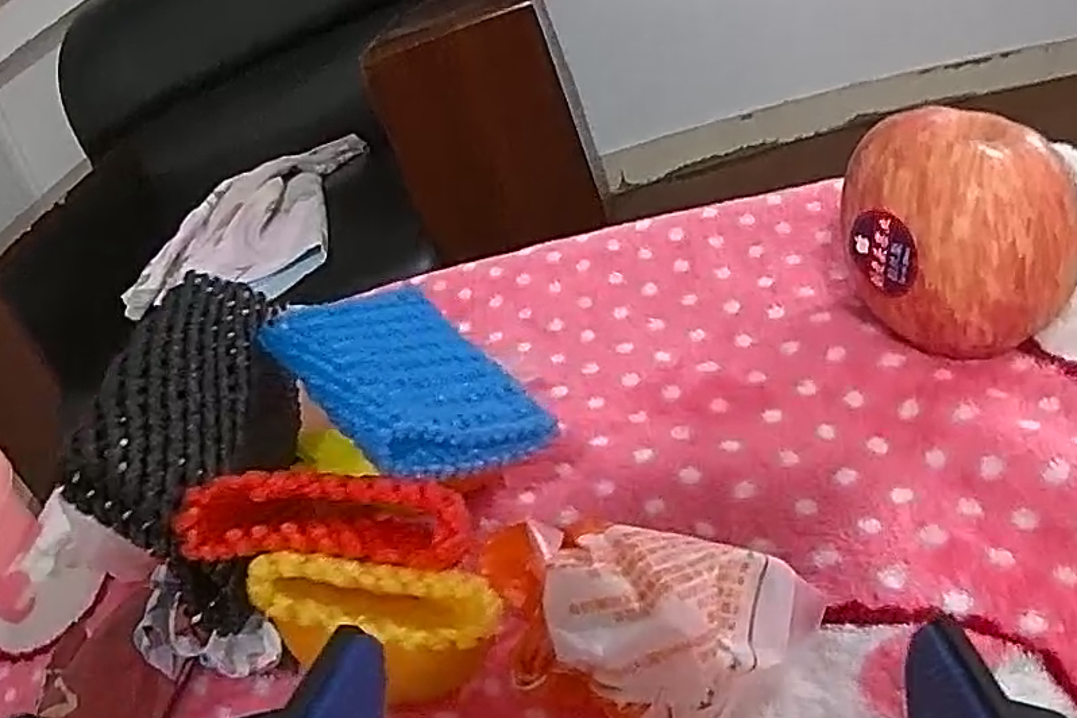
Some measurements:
| depth at the orange-printed wrapper | 16.2 centimeters |
| the orange-printed wrapper width, estimated | 4.1 centimeters |
| distance from camera to the apple | 22.4 centimeters |
